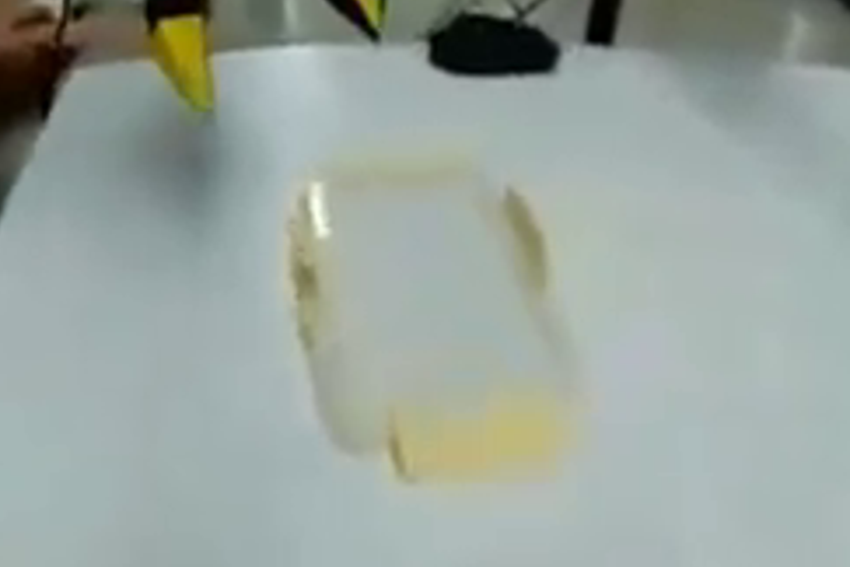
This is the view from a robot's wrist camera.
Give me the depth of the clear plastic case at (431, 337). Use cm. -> That's 30.7 cm.
